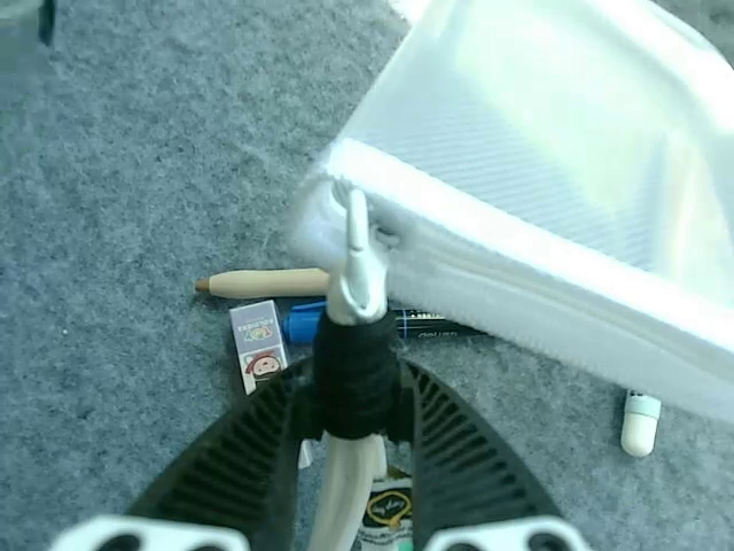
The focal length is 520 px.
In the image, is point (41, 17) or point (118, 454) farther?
point (41, 17)

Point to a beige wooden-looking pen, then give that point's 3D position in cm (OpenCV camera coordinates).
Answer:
[266,284], at (-4.3, 0.3, 19.6)

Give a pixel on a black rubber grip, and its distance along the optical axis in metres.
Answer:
[354, 377], 0.108 metres

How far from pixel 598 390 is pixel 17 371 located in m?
0.219

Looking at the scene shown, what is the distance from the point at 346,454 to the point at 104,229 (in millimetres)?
147

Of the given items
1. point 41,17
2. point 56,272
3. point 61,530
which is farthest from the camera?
point 41,17

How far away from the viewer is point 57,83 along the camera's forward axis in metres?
0.217

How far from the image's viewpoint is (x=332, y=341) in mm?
108

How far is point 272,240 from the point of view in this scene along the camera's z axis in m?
0.209

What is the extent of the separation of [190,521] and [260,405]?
0.099 feet

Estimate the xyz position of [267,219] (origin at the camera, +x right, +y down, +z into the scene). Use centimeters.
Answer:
(-4.6, -2.3, 21.1)

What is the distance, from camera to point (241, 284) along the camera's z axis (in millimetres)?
195

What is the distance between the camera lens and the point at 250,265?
0.205 metres

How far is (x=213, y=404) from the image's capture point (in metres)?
0.192

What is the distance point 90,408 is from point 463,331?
0.460 feet

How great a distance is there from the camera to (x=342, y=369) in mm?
108

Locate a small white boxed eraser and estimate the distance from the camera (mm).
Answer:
[258, 342], 184 mm

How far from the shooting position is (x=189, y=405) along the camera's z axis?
0.191 meters

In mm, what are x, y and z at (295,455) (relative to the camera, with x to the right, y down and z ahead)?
(-16, 34, 99)

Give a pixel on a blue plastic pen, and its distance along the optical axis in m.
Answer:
(304,323), 0.193 m

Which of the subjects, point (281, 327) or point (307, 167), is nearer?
point (281, 327)

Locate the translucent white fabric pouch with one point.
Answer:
(539, 150)
